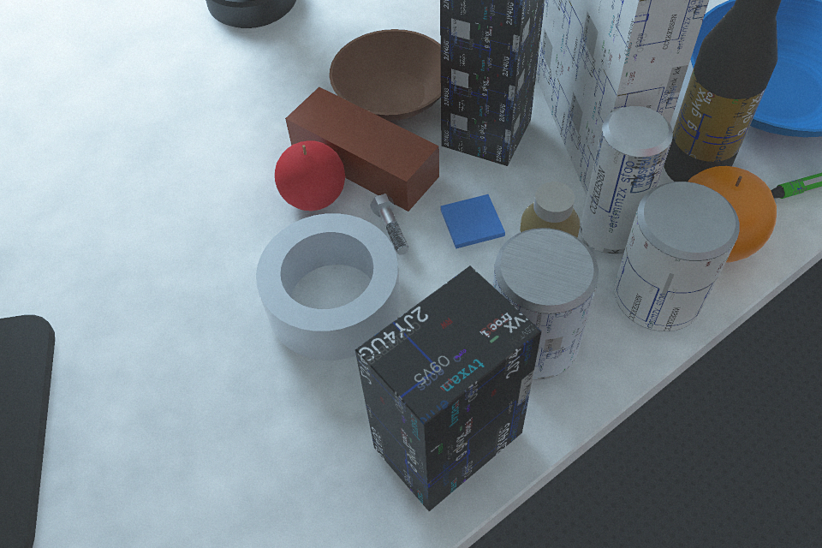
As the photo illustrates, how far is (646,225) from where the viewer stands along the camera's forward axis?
60.0cm

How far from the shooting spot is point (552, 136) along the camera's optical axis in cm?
80.0

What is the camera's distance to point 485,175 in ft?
2.54

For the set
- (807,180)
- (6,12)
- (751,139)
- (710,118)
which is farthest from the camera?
(6,12)

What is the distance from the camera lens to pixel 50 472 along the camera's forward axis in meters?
0.63

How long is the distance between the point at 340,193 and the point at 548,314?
0.850ft

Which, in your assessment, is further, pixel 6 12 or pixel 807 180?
pixel 6 12

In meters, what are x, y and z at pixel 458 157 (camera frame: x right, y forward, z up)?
(0.046, 0.790, 0.113)

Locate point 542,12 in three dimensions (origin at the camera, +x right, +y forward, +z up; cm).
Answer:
(11.3, 70.1, 22.4)

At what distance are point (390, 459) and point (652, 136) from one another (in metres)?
0.31

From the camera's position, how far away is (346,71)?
0.83 metres

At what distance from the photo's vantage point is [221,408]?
2.134 ft

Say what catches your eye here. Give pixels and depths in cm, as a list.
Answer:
- can [623, 175]: 63.0 cm
- block [368, 146]: 74.4 cm

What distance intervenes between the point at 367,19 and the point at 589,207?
373 mm

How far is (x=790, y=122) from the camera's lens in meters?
0.79

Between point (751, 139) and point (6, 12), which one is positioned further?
point (6, 12)

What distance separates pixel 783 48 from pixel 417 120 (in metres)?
0.39

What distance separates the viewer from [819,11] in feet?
2.74
